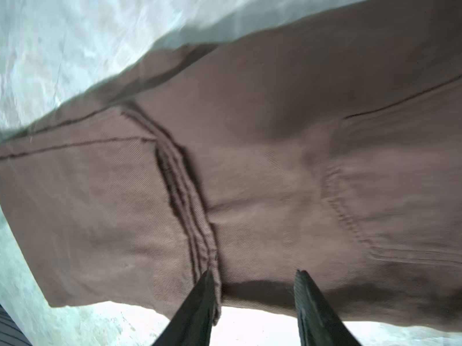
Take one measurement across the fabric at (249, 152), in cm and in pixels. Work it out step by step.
Physical size ≈ 21.0 cm
Edge pixels: (249, 35), (249, 307)
Apparent size = 307 - 35 = 272 px
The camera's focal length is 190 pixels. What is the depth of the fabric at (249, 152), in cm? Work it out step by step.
Distance from the camera = focal length × physical size / apparent size = 190 × 21.0 / 272 = 14.7 cm
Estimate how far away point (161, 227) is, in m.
0.199
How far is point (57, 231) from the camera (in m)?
0.262
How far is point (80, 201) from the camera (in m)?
0.225
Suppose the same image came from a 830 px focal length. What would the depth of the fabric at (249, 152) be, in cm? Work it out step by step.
Distance from the camera = focal length × physical size / apparent size = 830 × 21.0 / 272 = 64.1 cm
